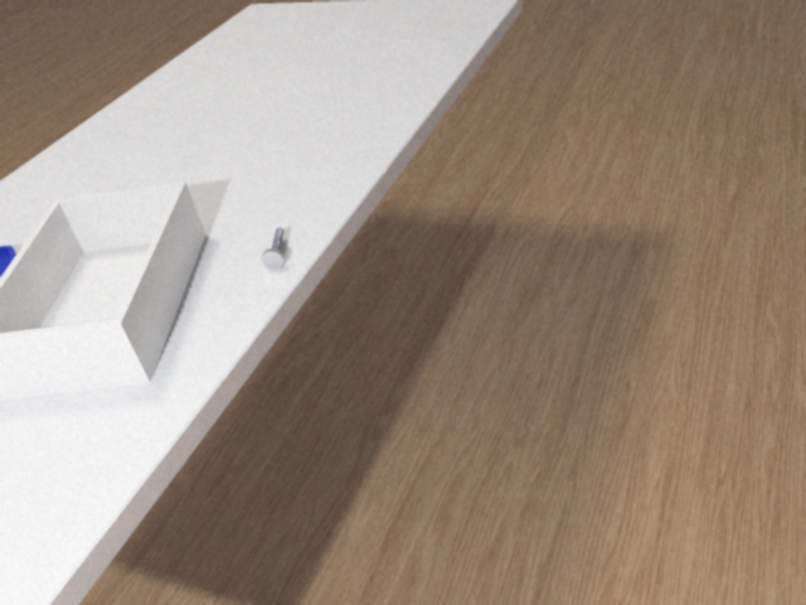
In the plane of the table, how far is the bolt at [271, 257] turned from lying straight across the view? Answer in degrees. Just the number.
89
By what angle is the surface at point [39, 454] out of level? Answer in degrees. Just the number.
0
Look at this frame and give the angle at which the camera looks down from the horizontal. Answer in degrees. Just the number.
38
